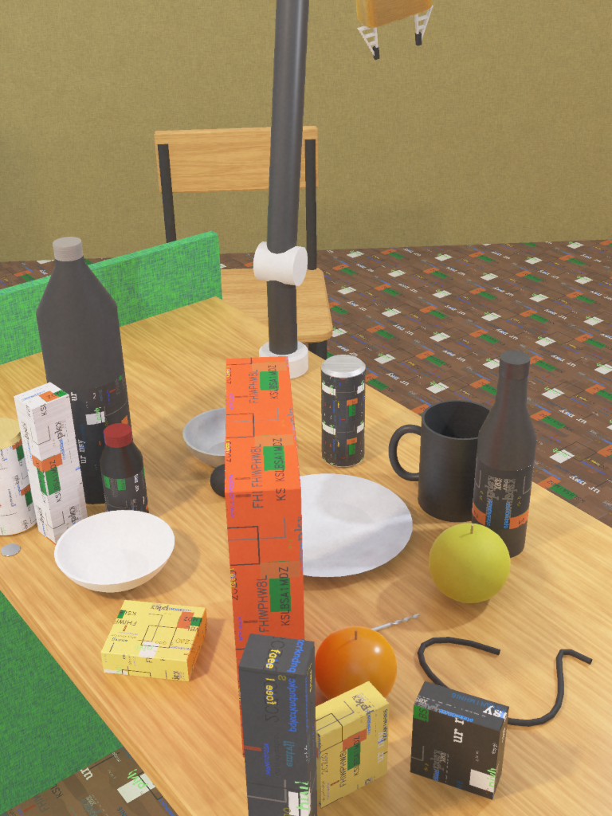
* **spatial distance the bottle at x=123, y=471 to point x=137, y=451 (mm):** 28
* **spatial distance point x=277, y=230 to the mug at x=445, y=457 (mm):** 421
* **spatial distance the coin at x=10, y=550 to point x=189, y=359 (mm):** 473
